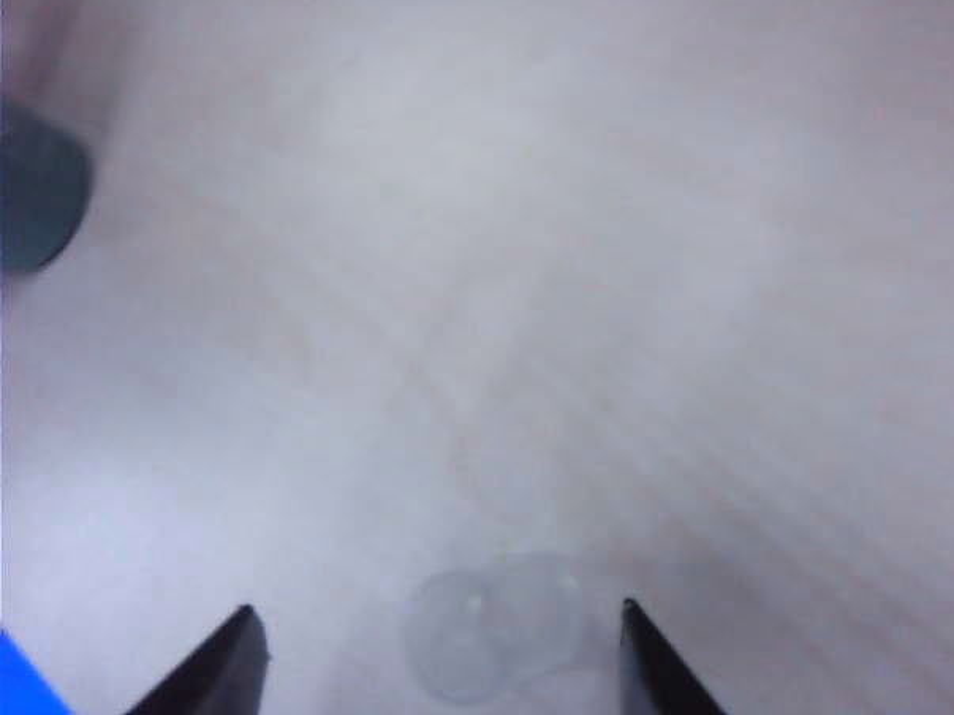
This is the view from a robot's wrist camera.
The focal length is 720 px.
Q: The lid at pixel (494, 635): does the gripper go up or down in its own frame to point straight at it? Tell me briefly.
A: The gripper should go down.
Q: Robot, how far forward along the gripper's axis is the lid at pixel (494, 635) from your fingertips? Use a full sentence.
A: The lid at pixel (494, 635) lies ahead of the gripper tips, along the gripper axis, by 0.025 m.
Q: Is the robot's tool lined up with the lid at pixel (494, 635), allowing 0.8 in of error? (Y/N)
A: N
